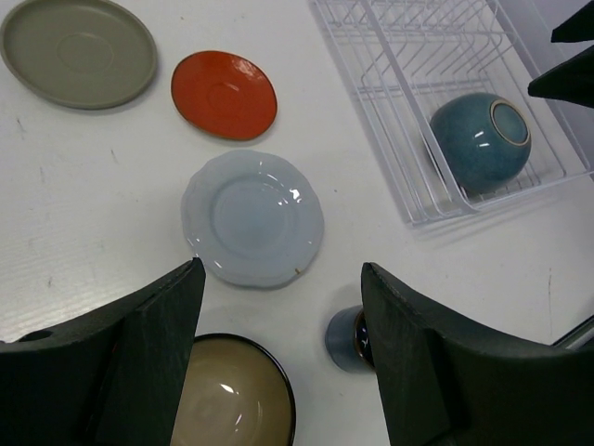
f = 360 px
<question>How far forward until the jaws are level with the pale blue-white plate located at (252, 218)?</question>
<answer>171 mm</answer>
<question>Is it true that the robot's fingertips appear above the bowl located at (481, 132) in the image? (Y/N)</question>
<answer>N</answer>
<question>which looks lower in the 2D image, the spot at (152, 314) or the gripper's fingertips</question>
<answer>the spot at (152, 314)</answer>
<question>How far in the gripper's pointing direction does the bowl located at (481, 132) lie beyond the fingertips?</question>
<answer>294 mm</answer>
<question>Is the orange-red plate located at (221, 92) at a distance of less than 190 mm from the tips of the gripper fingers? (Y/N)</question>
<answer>N</answer>
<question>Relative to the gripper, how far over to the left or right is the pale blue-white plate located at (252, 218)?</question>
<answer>42 mm to the left</answer>
